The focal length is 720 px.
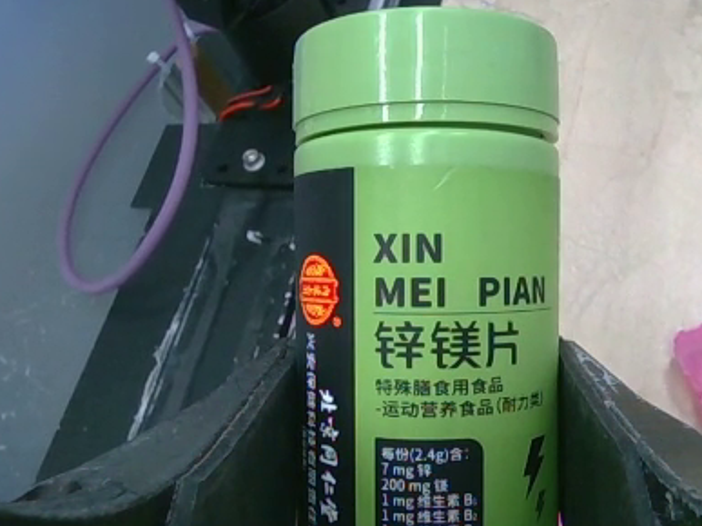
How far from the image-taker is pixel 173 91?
19.83 inches

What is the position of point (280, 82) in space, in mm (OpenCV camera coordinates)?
(-43, -111, 449)

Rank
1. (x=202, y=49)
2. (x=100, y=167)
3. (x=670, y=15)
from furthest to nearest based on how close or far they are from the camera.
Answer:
(x=100, y=167)
(x=202, y=49)
(x=670, y=15)

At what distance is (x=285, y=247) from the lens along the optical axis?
0.408m

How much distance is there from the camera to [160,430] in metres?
0.100

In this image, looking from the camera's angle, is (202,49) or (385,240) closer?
(385,240)

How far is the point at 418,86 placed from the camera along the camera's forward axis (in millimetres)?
110

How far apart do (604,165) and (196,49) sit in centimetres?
26.2

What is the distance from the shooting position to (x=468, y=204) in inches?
4.31

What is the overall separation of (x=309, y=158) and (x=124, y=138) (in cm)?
40.9

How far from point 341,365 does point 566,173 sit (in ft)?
0.953

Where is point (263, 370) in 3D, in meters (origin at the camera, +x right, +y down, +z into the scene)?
(-0.015, 0.019, 0.125)

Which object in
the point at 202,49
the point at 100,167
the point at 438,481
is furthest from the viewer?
the point at 100,167

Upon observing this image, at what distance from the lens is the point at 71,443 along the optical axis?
0.387 metres

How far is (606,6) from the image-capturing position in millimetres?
421

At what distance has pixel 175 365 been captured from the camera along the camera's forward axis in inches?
15.37

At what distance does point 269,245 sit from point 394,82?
1.007 feet

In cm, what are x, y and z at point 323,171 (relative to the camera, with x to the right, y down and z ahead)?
(-0.4, -1.5, 11.7)

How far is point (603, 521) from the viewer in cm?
9.8

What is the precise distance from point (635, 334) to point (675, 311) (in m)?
0.022

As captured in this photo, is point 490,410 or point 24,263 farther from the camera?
point 24,263

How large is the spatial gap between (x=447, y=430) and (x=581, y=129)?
1.024ft
